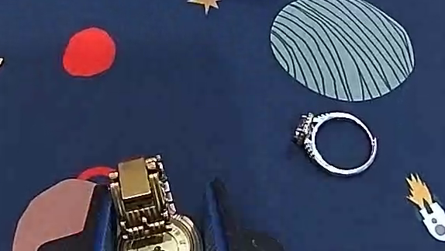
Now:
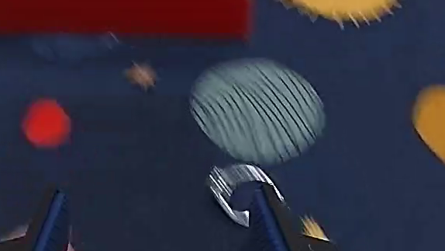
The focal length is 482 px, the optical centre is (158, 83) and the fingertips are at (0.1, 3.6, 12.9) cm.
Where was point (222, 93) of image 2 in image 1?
[301, 24]
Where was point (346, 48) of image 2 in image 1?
out of view
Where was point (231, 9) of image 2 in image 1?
out of view
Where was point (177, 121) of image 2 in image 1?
[248, 52]
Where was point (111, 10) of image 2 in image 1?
out of view
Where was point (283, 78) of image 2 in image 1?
[368, 14]
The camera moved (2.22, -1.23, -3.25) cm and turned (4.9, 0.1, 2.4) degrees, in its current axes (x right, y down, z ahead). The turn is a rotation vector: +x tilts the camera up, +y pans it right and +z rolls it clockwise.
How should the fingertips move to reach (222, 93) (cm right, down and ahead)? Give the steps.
In image 1: (301, 24)
Lens distortion: small
Without the rotation = (301, 24) rotated by (-4.9, -0.1, -2.4) degrees = (297, 60)
Disparity in x = 297 − 222 = 75 px
Pixels from centre = 297 − 158 = 139 px
Depth = (focal length × move right − pixels from centre × move ahead) / disparity = (482 × 2.22 − 139 × (-3.25)) / 75 = (1070.04 − (-451.75)) / 75 = 1521.79 / 75 = 20.3 cm
Right of the camera = (x − centre x) × depth / focal length = (222 − 158) × 20.3 / 482 = 2.7 cm
Down from the camera = (y − centre y) × depth / focal length = (93 − 83) × 20.3 / 482 = 0.4 cm
From the fingertips = (right, down, depth) − fingertips = (2.7, 0.4, 20.3) − (0.1, 3.6, 12.9) = (2.6, -3.2, 7.4) cm
Would closing now pinch that exact spot? no
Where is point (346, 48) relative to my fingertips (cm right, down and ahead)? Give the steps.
In image 1: out of view, so can't triangulate
Depth by eye ≈ 20.1 cm
Right of the camera ≈ 8.3 cm
Down from the camera ≈ -1.6 cm
From the fingertips = (right, down, depth) − fingertips = (8.3, -1.6, 20.1) − (0.1, 3.6, 12.9) = (8.2, -5.2, 7.2) cm
Would closing now pinch that exact spot? no
